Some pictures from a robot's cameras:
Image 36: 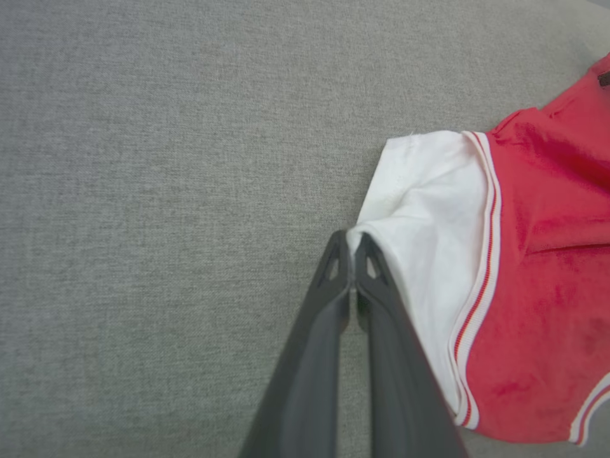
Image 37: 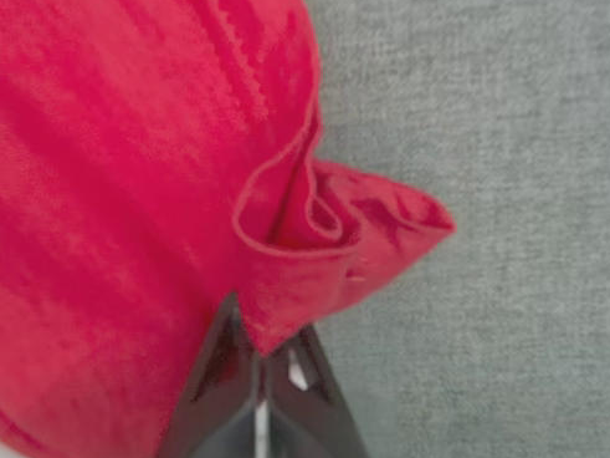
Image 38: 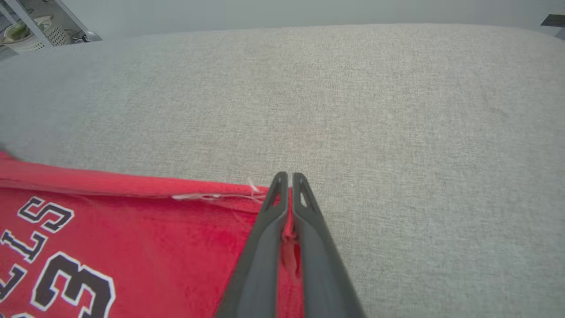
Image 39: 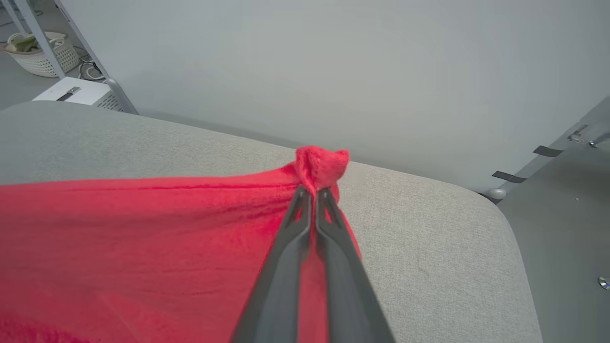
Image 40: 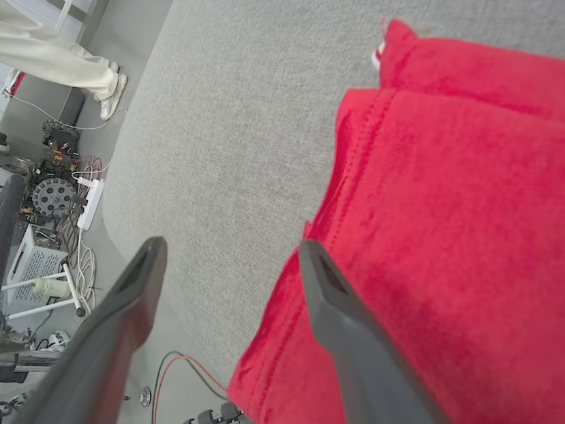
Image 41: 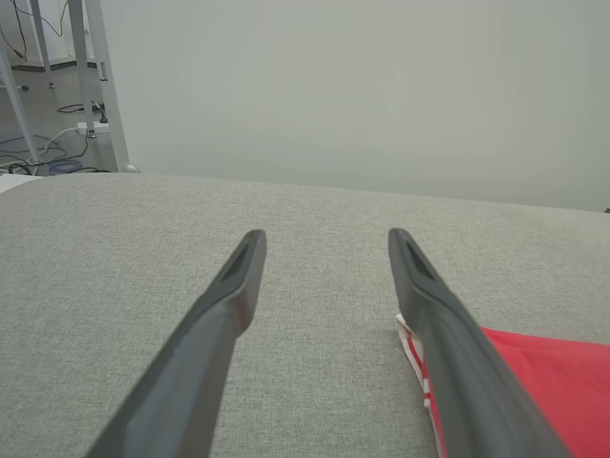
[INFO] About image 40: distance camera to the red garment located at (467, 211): 4.8 in
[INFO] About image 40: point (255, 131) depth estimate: 9.6 in
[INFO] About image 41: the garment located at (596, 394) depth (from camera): 7.4 in
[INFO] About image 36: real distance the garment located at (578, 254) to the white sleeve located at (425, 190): 5.0 in
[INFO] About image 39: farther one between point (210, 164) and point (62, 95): point (62, 95)
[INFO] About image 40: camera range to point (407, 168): 5.2 in
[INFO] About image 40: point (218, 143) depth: 10.7 in
